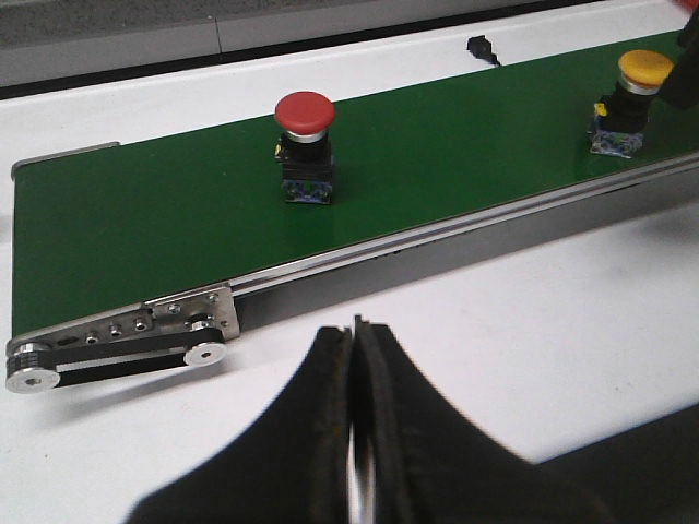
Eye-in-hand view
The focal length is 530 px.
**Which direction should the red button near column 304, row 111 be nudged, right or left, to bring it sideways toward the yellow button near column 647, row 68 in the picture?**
right

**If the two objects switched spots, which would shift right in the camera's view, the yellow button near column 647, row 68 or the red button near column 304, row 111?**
the red button

